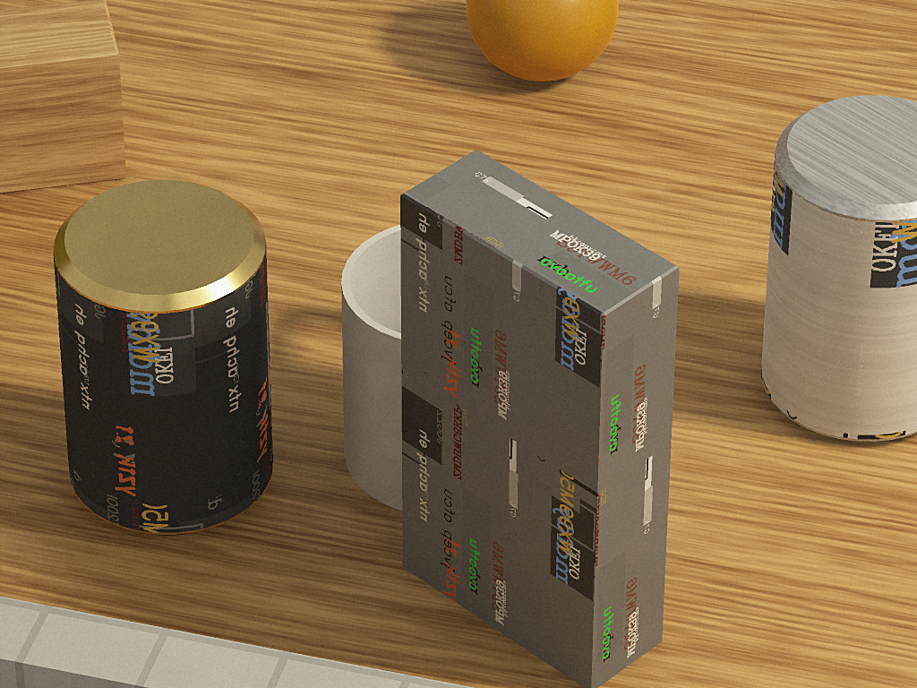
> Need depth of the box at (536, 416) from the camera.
Seen from the camera, the box at (536, 416) lies at a depth of 139 cm.
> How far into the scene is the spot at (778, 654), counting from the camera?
As far as I can tell, the spot at (778, 654) is 146 cm from the camera.
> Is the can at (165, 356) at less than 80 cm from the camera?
No.
